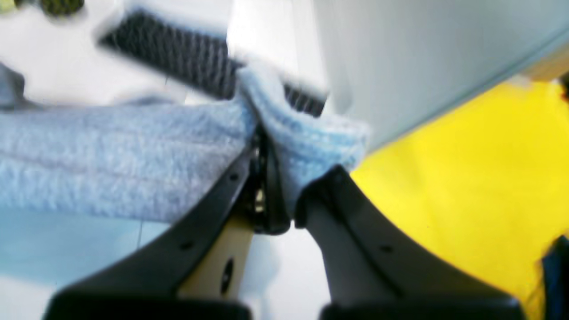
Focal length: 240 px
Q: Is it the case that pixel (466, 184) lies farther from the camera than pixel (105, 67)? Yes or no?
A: Yes.
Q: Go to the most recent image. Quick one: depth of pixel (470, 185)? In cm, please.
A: Roughly 38.8 cm.
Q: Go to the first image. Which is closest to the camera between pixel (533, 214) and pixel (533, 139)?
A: Going with pixel (533, 214).
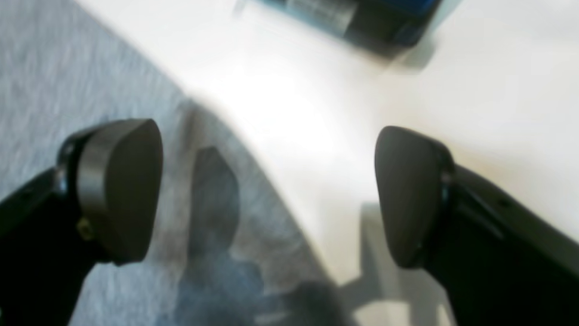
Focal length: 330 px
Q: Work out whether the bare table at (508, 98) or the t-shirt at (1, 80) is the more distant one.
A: The t-shirt.
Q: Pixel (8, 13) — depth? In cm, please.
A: I'd say 16.6 cm.
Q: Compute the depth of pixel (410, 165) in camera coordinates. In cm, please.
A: It's about 8.4 cm away.
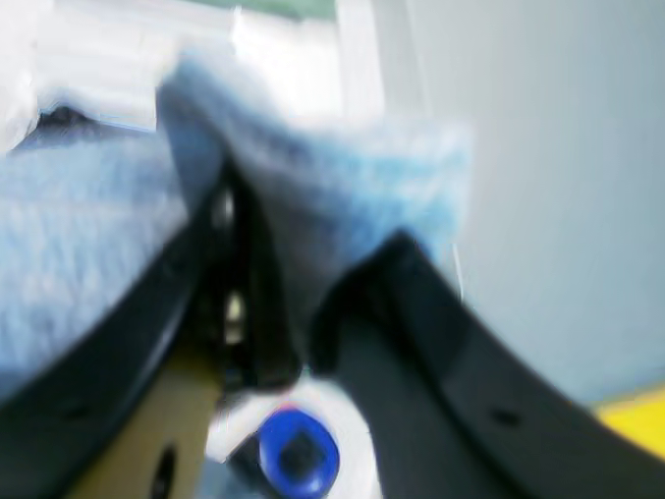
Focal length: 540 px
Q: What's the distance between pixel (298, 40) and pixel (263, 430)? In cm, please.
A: Roughly 46.5 cm in a straight line.
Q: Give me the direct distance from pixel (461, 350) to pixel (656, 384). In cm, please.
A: It's about 21.9 cm.
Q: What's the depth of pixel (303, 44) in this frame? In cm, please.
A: Roughly 66.4 cm from the viewpoint.
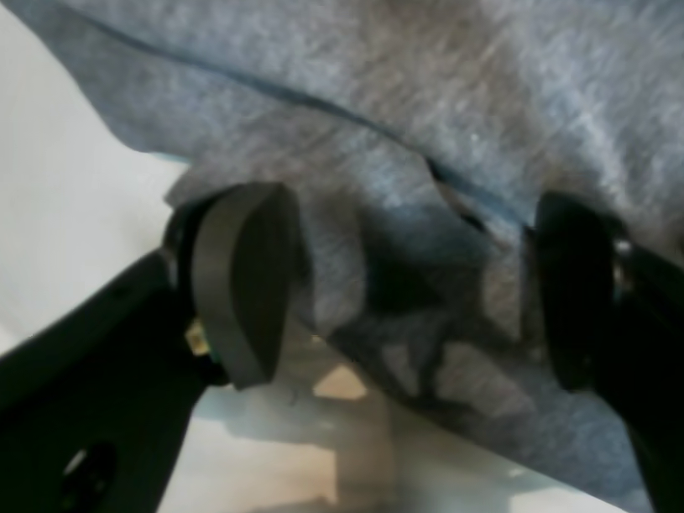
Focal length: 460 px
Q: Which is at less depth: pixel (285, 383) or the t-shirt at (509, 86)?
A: The t-shirt at (509, 86).
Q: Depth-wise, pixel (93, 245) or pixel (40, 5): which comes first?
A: Pixel (40, 5), by the look of it.
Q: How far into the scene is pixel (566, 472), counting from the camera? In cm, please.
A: Maybe 12.2 cm.
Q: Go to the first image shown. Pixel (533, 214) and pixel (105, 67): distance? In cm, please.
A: Close to 70.5 cm.
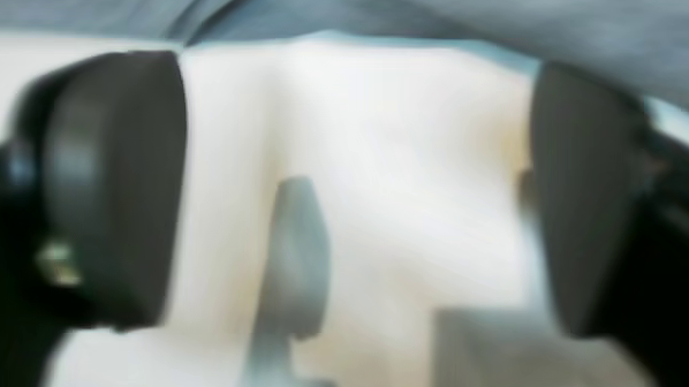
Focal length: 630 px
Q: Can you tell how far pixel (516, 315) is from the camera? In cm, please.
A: Pixel (516, 315) sits about 18.3 cm away.
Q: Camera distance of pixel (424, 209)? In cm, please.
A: Roughly 18.7 cm from the viewpoint.
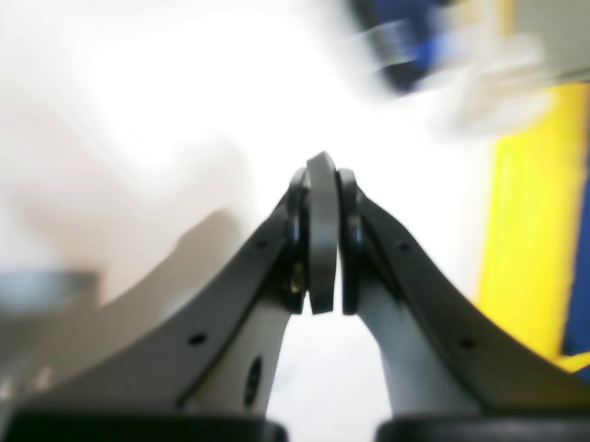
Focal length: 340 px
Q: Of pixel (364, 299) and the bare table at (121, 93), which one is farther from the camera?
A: My answer is the bare table at (121, 93).
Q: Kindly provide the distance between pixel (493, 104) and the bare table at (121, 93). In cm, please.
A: Straight line: 29.0 cm.
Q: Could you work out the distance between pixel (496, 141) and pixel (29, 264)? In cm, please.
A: Looks like 40.3 cm.
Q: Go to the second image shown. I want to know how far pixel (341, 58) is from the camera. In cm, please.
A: Maybe 14.1 cm.
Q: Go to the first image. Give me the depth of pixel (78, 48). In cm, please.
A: Close to 32.9 cm.
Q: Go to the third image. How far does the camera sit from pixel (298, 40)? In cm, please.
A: Maybe 66.5 cm.
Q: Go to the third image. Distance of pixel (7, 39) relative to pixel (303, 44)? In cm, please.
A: ~34.3 cm
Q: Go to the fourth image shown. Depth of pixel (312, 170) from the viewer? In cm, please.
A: Looks like 12.6 cm.
